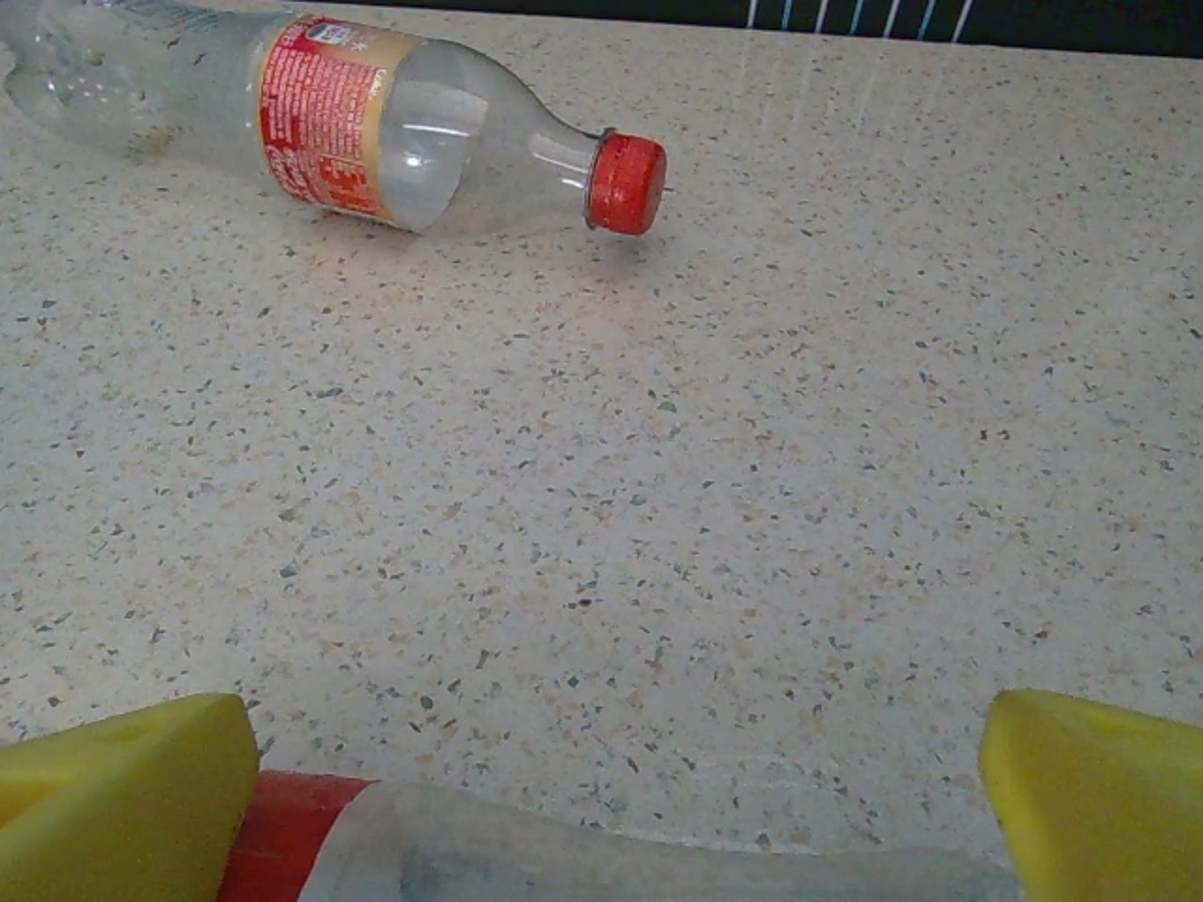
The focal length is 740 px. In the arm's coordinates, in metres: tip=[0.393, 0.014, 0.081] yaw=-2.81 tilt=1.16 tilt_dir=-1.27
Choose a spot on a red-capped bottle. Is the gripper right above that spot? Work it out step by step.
Red-capped bottle: pixel (621, 869)
Where the gripper would land: (599, 847)
Gap right in the picture ≈ 0.005 m
Gap up in the picture ≈ -0.004 m
Picture right, in the arm's axes = (cos(yaw), sin(yaw)) = (cos(-2.81), sin(-2.81)) = (-0.946, -0.326)
Picture up, in the arm's axes = (-sin(yaw), cos(yaw)) = (0.326, -0.946)
Move = gap right × picture right + gap up × picture up = 0.005 × (-0.946, -0.326) + (-0.004) × (0.326, -0.946) = (-0.006, 0.002) m
Target = tip + move = (0.393, 0.014) + (-0.006, 0.002) = (0.387, 0.016) m
Distance to move = √((-0.006)² + 0.002²) = 0.006 m
Lined up (within 0.02 m)? 0.006 < 0.02, so yes
